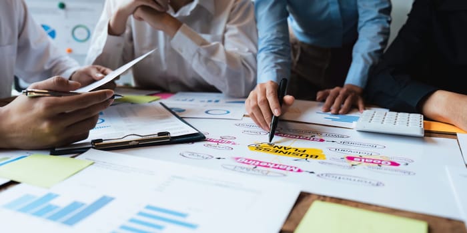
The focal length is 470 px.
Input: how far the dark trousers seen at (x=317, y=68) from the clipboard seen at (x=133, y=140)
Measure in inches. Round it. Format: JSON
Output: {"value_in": 34}
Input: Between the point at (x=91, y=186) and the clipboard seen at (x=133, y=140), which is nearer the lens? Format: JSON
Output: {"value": "point at (x=91, y=186)"}
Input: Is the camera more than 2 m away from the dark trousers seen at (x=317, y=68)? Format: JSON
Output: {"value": false}
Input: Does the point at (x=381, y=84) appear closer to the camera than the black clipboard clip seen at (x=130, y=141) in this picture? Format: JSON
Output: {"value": false}
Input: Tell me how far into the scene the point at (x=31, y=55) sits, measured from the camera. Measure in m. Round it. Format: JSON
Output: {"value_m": 1.35}
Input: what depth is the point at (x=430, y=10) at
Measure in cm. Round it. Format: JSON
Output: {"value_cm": 114}
